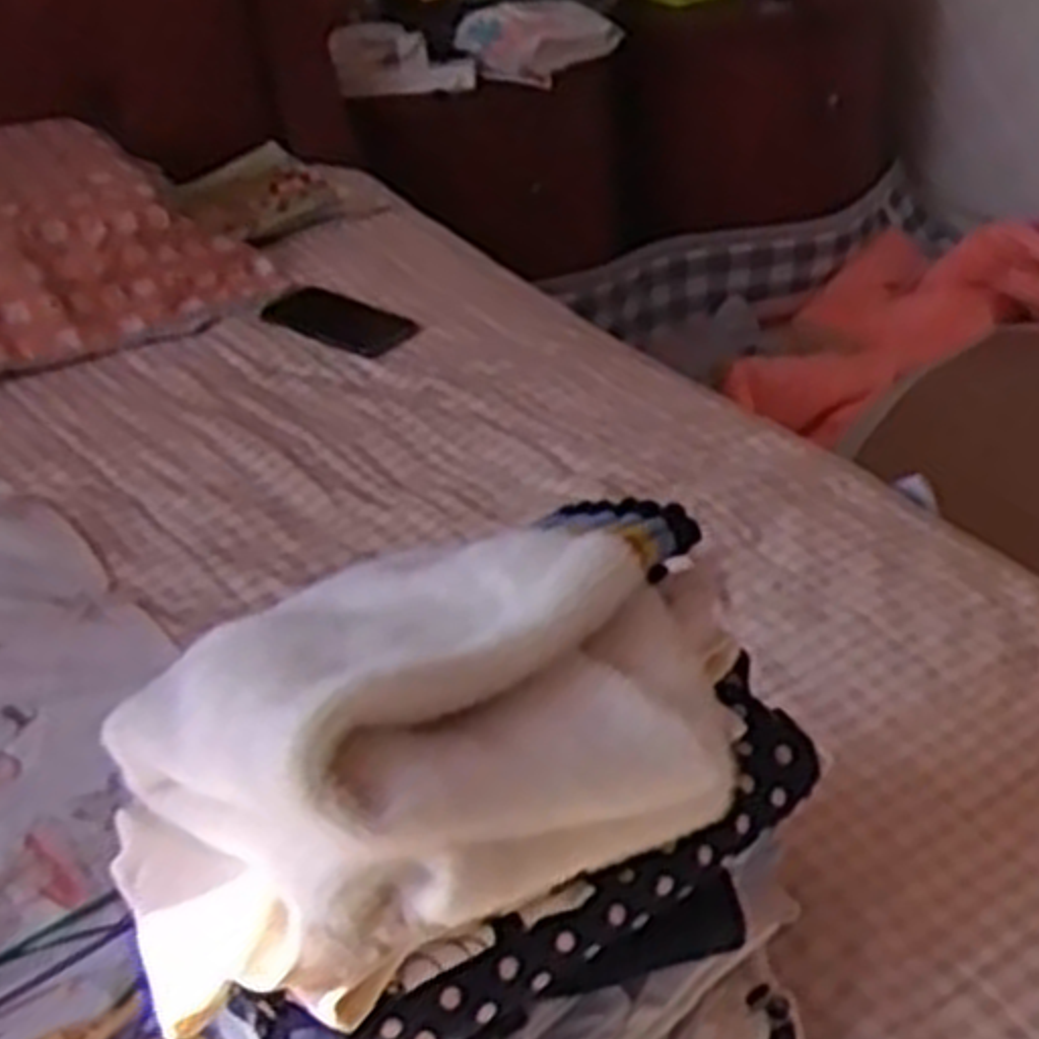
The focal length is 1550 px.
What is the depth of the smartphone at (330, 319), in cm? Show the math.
Edges: (275, 298), (405, 344)
Real span across the view: about 14.1 cm
Span in pixels = sqrt((405 - 275)^2 + (344 - 298)^2) = 138 px
Depth = focal length * real span / span in pixels = 1550 * 14.1 / 138 = 158.4 cm
